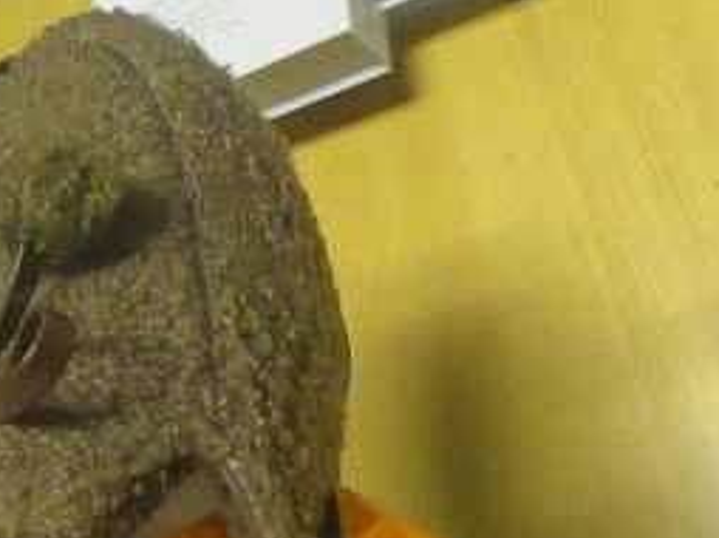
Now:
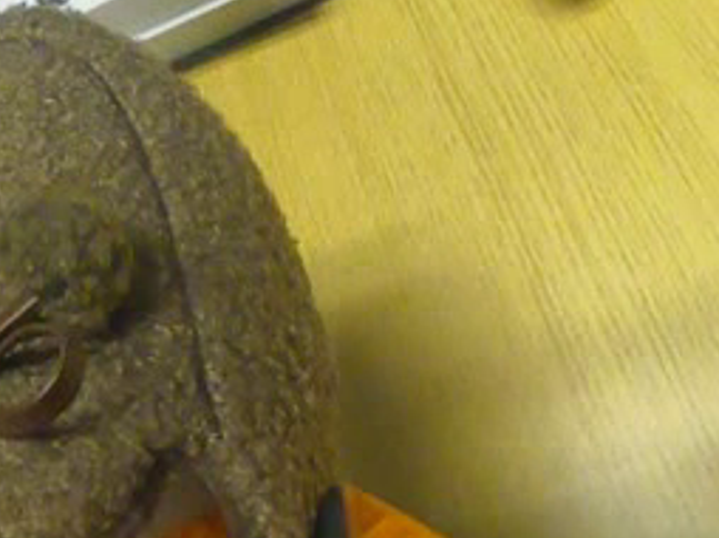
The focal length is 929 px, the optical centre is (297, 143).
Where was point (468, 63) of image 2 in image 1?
out of view
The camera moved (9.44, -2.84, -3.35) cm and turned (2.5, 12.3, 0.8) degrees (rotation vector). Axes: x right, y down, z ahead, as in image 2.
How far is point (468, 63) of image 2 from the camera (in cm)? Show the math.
Same point in image 1: out of view, so can't triangulate
Depth by eye ≈ 38.8 cm
